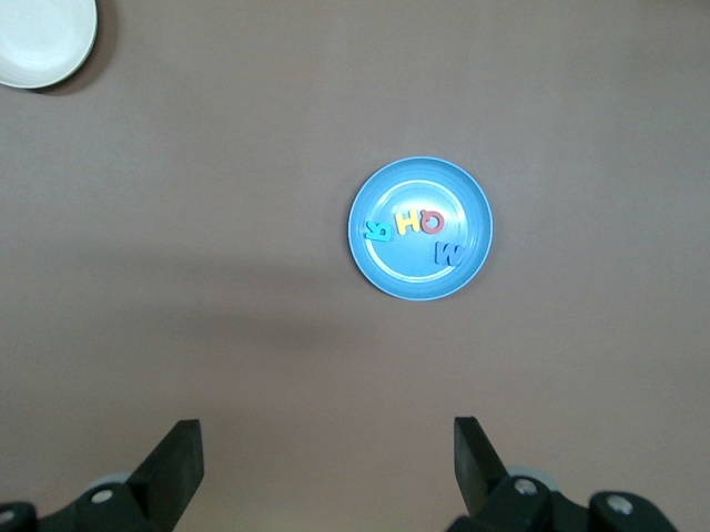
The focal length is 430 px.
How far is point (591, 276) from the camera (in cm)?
61.4
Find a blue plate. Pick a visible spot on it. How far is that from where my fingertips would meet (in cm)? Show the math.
Where the fingertips would meet: at (329, 423), depth ~ 16.4 cm
Blue plate: at (419, 224), depth ~ 60.3 cm
Forward = object depth - fingertip depth = 60.3 - 16.4 = 43.9 cm
Right of the fingertips ~ 9.8 cm
Down from the fingertips ~ -12.1 cm
Distance = sqrt(forward**2 + right**2 + down**2) = sqrt(43.9**2 + 9.8**2 + (-12.1)**2) = 46.6 cm
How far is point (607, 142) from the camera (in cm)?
59.3
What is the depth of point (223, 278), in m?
0.62
